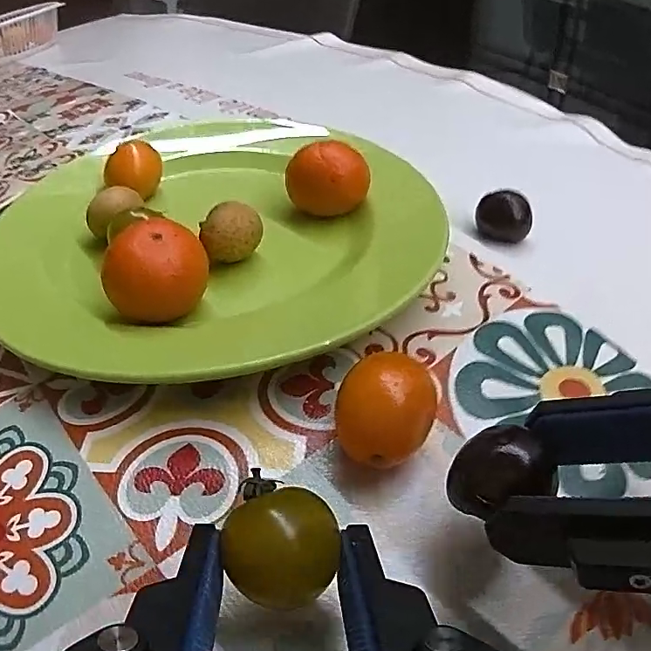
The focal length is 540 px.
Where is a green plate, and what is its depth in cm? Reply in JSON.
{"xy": [373, 300], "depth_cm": 18.6}
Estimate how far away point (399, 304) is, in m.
0.18
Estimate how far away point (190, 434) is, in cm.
17.4
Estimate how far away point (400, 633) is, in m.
0.08
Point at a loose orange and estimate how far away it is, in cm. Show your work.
Pixel: (387, 409)
Edge pixels: (359, 465), (409, 355)
Size in the image = sqrt((409 - 359)**2 + (465 - 355)**2) = 121 px
Real size ~ 3.6 cm
Depth = focal length * real size / size in the image = 540 * 3.6 / 121 = 16.1 cm
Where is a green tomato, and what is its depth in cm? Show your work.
Pixel: (282, 546)
Edge pixels: (251, 601), (307, 489)
Size in the image = sqrt((307 - 251)**2 + (601 - 489)**2) = 125 px
Real size ~ 2.8 cm
Depth = focal length * real size / size in the image = 540 * 2.8 / 125 = 12.1 cm
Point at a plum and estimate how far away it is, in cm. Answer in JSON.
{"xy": [500, 466], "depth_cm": 11.9}
